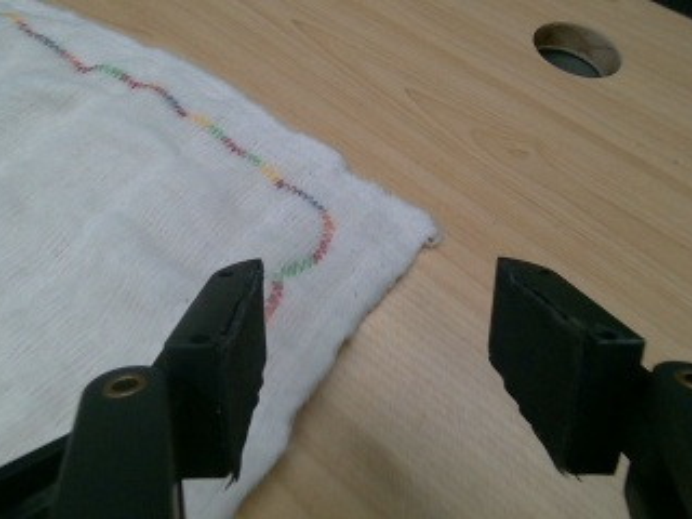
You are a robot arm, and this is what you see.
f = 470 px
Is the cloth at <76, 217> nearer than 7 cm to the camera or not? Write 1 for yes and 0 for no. 0
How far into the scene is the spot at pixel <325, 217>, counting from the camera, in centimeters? 18.6 cm
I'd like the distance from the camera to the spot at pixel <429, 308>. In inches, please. 6.7 in
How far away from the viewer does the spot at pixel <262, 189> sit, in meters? 0.190 m
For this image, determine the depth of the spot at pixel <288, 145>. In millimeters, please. 203 mm
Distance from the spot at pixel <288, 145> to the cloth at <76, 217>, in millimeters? 88 mm
